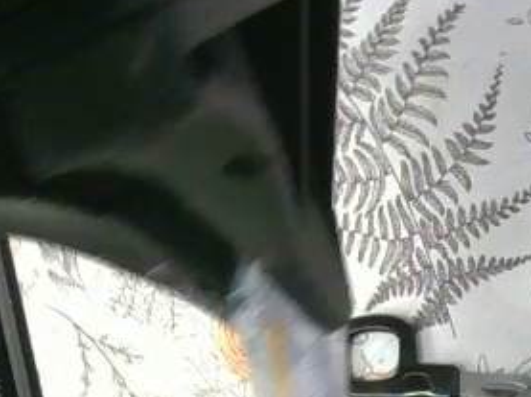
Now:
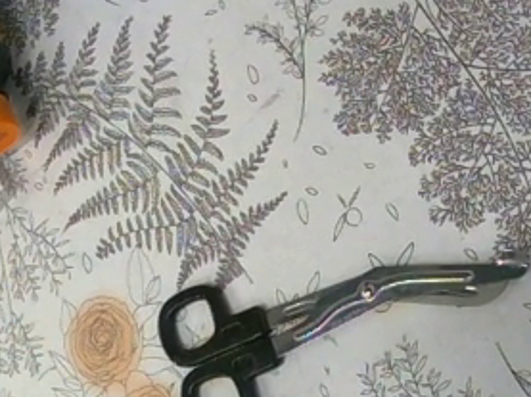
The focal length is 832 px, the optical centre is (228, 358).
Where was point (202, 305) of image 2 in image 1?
[389, 339]
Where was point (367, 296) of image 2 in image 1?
out of view
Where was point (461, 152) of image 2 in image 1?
out of view
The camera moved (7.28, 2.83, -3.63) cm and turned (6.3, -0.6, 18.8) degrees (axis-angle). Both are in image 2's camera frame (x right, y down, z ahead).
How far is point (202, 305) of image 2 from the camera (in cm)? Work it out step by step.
Same point in image 1: (389, 339)
Lens distortion: small
With the camera's turn undone = (389, 339) rotated by (-6.3, 0.6, -18.8) degrees = (398, 377)
Disparity in x = 398 - 202 = 196 px
Pixels from centre = 398 - 228 = 170 px
Depth = (focal length × move right - pixels from centre × move ahead) / disparity = (832 × 7.28 - 170 × (-3.63)) / 196 = (6056.96 - (-617.1)) / 196 = 6674.06 / 196 = 34.1 cm
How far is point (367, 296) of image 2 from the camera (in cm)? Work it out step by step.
Same point in image 1: out of view, so can't triangulate
Estimated depth ≈ 30.4 cm
